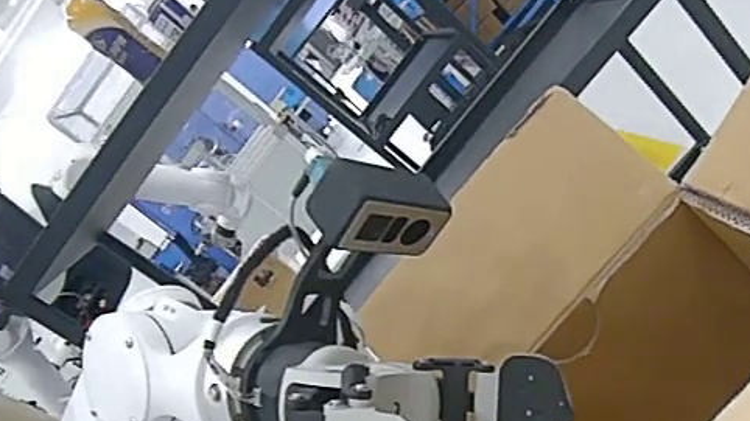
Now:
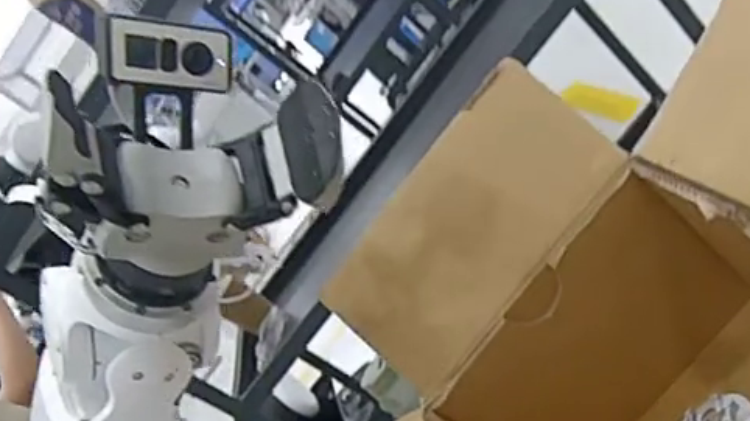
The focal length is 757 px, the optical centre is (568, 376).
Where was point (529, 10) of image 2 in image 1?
[575, 49]
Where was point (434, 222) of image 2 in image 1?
[469, 253]
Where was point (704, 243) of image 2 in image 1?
out of view
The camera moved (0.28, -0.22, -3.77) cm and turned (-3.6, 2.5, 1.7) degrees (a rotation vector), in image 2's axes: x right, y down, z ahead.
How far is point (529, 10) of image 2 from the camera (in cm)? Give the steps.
In image 1: (575, 49)
Lens distortion: too large to triangulate
Depth ≈ 88.5 cm
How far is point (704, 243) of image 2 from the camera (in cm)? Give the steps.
In image 1: out of view, so can't triangulate
Depth ≈ 56.0 cm
